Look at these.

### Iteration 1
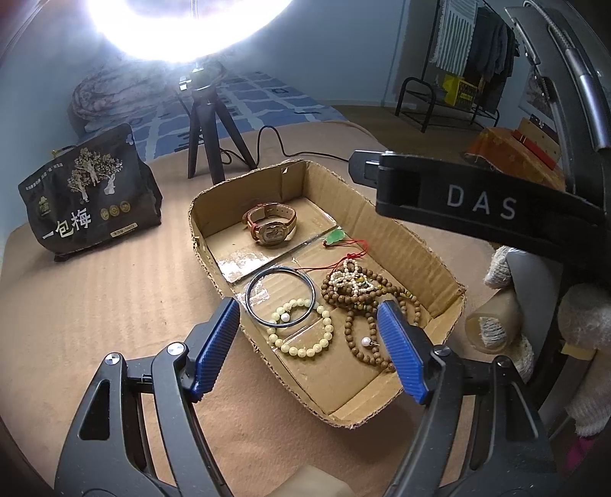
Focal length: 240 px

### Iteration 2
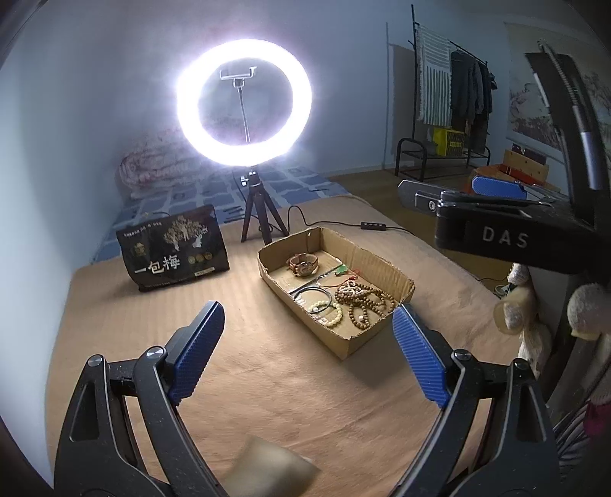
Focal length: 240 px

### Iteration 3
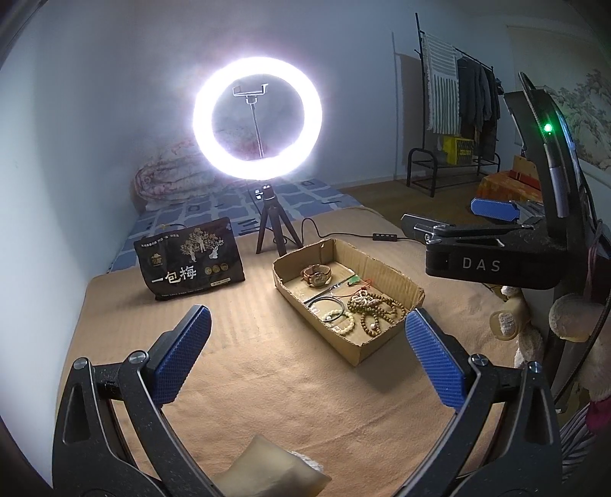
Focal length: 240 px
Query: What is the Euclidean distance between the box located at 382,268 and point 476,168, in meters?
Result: The distance is about 3.198 m.
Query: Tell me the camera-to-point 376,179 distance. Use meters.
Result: Estimated at 2.207 m.
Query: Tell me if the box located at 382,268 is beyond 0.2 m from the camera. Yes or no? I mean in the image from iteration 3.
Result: Yes.
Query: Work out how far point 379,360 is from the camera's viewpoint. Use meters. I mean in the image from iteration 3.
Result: Around 0.325 m.
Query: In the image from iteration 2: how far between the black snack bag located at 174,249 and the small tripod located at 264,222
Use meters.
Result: Around 0.209 m, point to point.
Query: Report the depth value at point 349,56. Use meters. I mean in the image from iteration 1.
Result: Maybe 1.381 m.
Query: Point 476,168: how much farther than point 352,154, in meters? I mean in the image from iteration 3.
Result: Something like 0.505 m.
